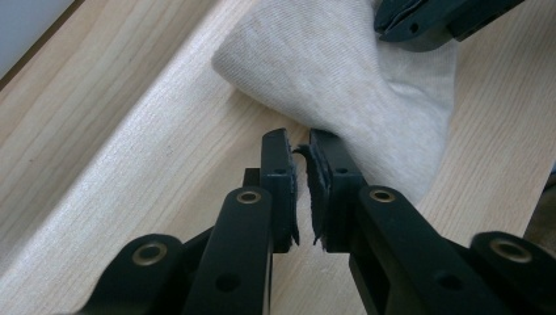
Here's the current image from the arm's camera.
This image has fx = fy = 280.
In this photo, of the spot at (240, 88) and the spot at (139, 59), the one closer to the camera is the spot at (240, 88).
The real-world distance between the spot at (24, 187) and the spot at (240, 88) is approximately 0.091 meters.
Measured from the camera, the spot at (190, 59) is 0.122 meters away.
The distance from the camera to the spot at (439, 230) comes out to 0.125 meters.
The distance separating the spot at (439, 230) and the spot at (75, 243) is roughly 0.149 meters.
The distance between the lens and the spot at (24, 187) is 0.106 meters.
